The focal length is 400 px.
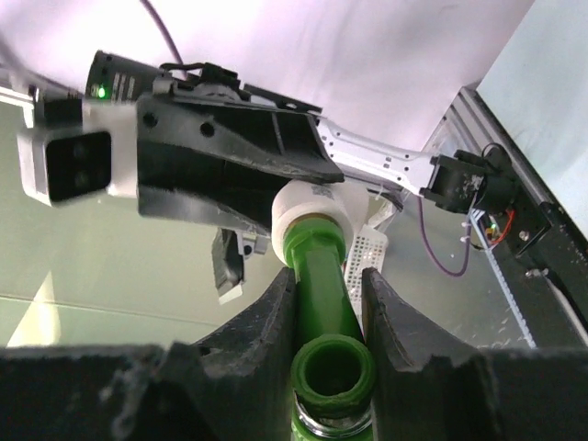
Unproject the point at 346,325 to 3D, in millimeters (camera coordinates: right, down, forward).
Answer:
(15, 30, 113)

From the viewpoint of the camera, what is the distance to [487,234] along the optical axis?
0.620 meters

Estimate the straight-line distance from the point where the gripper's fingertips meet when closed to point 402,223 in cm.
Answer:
81.1

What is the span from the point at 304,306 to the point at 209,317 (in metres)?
1.653

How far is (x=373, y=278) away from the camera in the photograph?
12.2 centimetres

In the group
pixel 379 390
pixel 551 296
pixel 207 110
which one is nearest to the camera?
pixel 379 390

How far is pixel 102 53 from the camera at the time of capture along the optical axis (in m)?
0.295

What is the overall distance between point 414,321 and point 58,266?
1.643 m

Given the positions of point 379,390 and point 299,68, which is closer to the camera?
point 379,390

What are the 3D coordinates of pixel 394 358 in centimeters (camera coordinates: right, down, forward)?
(1.7, 2.4, 6.7)

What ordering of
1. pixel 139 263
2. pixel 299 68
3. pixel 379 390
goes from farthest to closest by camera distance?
1. pixel 139 263
2. pixel 299 68
3. pixel 379 390

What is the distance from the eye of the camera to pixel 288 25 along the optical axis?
2.380 feet

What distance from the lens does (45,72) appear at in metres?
0.795

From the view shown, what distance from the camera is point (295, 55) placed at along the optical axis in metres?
0.763

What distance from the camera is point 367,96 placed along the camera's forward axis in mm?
819

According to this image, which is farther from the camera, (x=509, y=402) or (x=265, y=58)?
(x=265, y=58)

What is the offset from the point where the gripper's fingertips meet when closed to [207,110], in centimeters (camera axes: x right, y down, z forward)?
(-6.2, -7.9, 7.7)

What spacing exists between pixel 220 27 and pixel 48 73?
0.346 m

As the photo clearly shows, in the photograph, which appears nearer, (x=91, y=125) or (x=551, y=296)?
(x=91, y=125)

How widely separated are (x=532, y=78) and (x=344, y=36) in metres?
0.340

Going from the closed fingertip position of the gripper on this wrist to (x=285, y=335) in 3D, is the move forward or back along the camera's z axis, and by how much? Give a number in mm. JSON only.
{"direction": "back", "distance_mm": 54}

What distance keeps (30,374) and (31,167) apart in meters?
0.230

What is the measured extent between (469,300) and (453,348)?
635 mm

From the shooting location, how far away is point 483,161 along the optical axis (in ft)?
1.810

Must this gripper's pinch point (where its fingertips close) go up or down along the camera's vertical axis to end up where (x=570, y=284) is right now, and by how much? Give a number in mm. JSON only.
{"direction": "down", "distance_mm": 62}

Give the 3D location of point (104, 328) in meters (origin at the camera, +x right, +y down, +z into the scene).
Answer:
(-0.784, 0.450, 1.724)

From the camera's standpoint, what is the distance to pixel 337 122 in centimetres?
86.5
